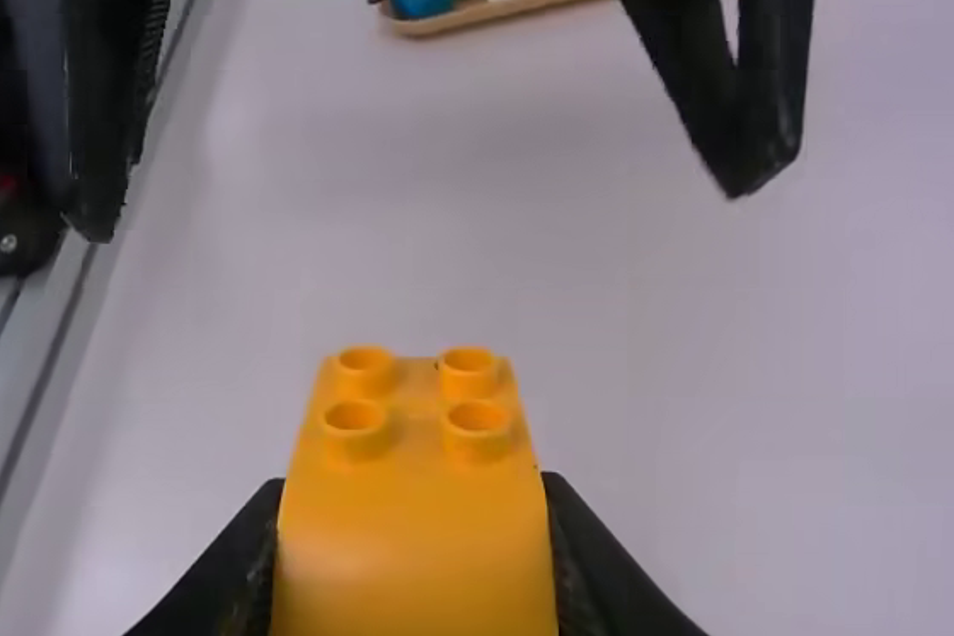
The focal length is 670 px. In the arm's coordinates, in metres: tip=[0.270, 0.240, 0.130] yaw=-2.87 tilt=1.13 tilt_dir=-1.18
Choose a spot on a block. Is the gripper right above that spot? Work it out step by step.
Block: pixel (413, 536)
Going straight down, the gripper lands at: (415, 514)
Error right in the image ≈ 0.005 m
Error up in the image ≈ -0.009 m
Image right, in the arm's axes = (cos(yaw), sin(yaw)) = (cos(-2.87), sin(-2.87)) = (-0.963, -0.268)
Image up, in the arm's axes = (-sin(yaw), cos(yaw)) = (0.268, -0.963)
Move = error right * image right + error up * image up = 0.005 * (-0.963, -0.268) + (-0.009) * (0.268, -0.963) = (-0.007, 0.007) m
Goal = tip + move = (0.270, 0.240) + (-0.007, 0.007) = (0.263, 0.247) m
Distance to move = sqrt((-0.007)^2 + 0.007^2) = 0.010 m
Lined up (within 0.02 m)? 0.010 < 0.02, so yes
